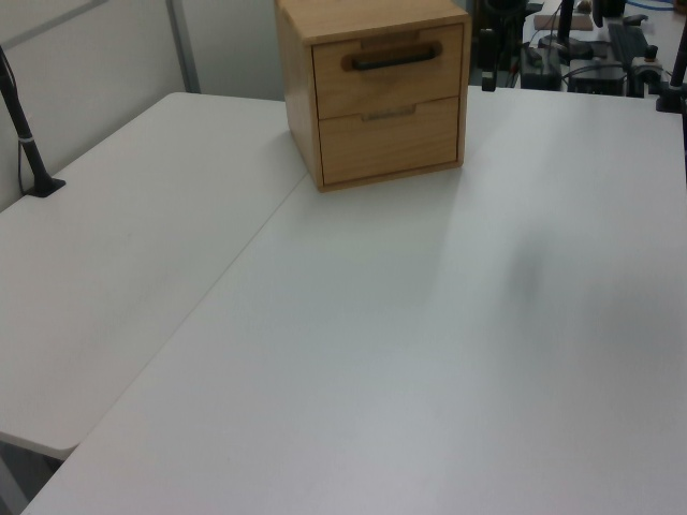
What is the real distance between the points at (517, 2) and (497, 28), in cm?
4.6
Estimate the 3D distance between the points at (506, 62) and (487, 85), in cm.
9.8
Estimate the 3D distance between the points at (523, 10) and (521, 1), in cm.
1.6
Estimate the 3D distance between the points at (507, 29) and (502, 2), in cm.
4.9
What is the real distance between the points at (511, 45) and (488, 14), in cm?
10.8
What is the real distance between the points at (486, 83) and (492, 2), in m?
0.121
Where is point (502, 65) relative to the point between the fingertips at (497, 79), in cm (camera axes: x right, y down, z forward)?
1.5, -3.1, 2.7
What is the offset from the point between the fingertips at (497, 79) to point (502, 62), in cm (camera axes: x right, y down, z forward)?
1.5, -3.6, 2.4
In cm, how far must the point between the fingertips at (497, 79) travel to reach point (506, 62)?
4.5
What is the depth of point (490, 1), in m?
0.993
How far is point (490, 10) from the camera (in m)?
1.000
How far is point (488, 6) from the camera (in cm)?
99.8
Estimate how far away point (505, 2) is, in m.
0.985
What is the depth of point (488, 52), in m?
1.002
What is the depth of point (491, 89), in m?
1.052
